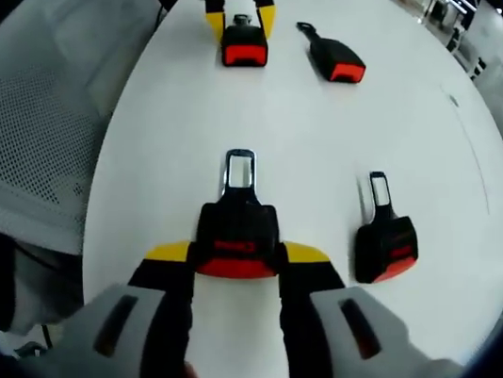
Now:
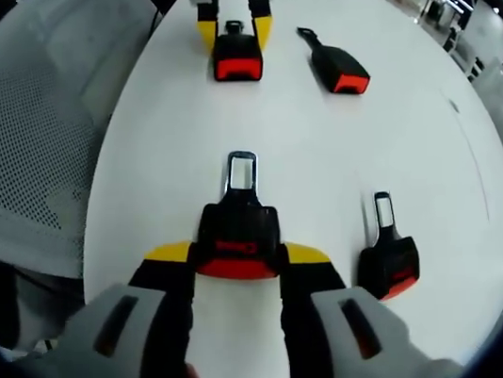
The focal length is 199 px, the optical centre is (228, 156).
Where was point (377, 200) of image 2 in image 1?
[372, 179]
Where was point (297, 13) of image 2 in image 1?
[299, 10]
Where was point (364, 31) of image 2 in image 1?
[364, 28]
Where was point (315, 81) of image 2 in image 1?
[312, 71]
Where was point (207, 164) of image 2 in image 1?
[210, 141]
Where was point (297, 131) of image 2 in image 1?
[295, 114]
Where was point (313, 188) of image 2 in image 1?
[310, 166]
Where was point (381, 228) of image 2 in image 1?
[378, 206]
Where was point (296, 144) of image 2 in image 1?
[294, 126]
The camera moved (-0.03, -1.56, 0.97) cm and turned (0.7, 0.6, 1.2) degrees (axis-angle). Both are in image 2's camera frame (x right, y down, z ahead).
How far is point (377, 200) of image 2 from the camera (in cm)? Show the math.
Same point in image 1: (372, 179)
Lens distortion: too large to triangulate
Depth by eye ≈ 12.6 cm
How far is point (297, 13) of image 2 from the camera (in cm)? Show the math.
Same point in image 1: (299, 10)
Lens distortion: too large to triangulate
Depth by eye ≈ 29.9 cm
